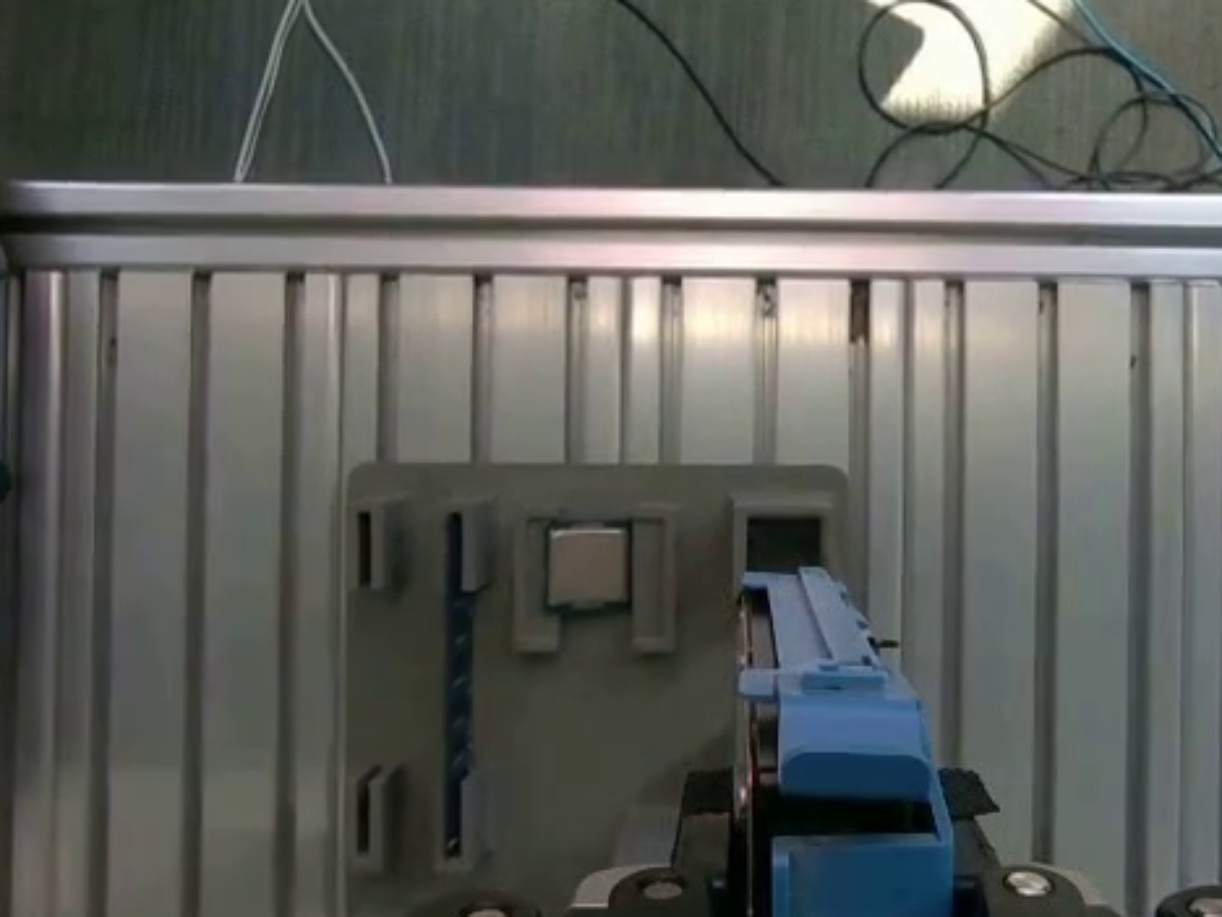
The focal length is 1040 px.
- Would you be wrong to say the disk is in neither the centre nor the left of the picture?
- No.
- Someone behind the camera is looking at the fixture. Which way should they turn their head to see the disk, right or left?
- Right.
